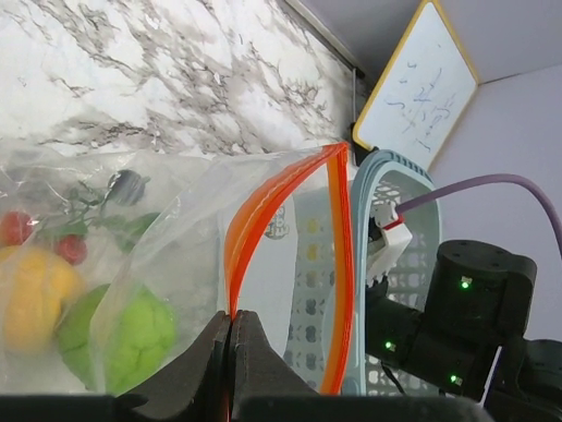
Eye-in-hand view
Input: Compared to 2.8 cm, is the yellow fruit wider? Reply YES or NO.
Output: YES.
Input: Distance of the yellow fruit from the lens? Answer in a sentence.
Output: I'd say 25.5 cm.
